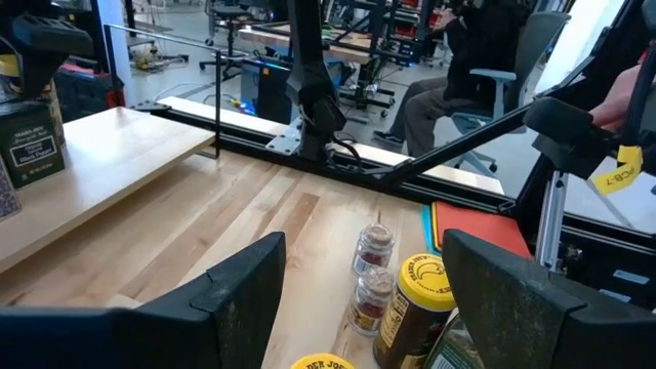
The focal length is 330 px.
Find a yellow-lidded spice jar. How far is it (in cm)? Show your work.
Pixel: (422, 302)
Opposite edges: (388, 304), (444, 325)
Size in the image = √((444 − 388)² + (325 − 304)²) = 60 px
Real size ≈ 4.5 cm
Distance = focal length × real size / size in the image = 330 × 4.5 / 60 = 24.8 cm
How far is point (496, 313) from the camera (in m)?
0.076
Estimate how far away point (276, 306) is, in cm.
9.5
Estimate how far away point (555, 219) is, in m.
0.460
